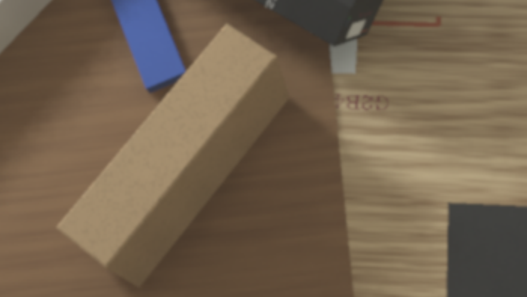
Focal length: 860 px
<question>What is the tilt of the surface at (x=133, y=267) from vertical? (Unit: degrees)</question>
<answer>0</answer>
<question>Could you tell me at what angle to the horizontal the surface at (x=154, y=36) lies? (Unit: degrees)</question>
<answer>0</answer>
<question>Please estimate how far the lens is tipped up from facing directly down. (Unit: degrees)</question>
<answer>20</answer>
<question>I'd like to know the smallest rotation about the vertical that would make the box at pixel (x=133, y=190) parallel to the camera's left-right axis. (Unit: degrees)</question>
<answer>52</answer>
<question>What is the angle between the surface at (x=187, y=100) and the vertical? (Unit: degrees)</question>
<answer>90</answer>
